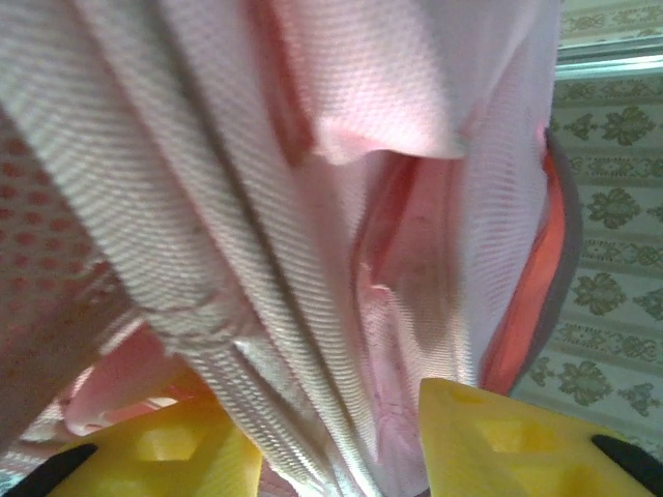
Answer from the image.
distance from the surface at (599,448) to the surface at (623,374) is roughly 26.8 inches
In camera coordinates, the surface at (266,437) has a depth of 2.9 inches.
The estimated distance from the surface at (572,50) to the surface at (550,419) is 32.3 inches.
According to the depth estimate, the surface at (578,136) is 27.3 inches from the camera.
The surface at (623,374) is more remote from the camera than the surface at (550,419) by 20.7 inches.
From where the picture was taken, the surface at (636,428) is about 22.7 inches away.
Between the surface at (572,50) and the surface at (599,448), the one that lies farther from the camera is the surface at (572,50).
